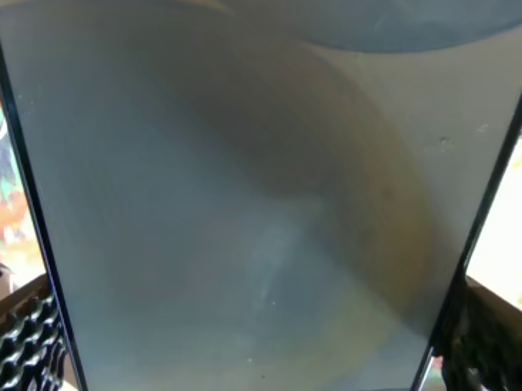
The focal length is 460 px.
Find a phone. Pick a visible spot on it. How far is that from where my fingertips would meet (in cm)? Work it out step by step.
Where the fingertips would meet: at (234, 299), depth ≈ 9.5 cm
Phone: at (266, 164), depth ≈ 7.3 cm
Forward = object depth − fingertip depth = 7.3 − 9.5 = -2.2 cm
Right of the fingertips ≈ 0.5 cm
Down from the fingertips ≈ -2.9 cm
Total distance = √(forward² + right² + down²) = √((-2.2)² + 0.5² + (-2.9)²) = 3.7 cm
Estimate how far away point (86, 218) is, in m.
0.08
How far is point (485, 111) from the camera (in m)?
0.07
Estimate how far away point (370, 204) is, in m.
0.07
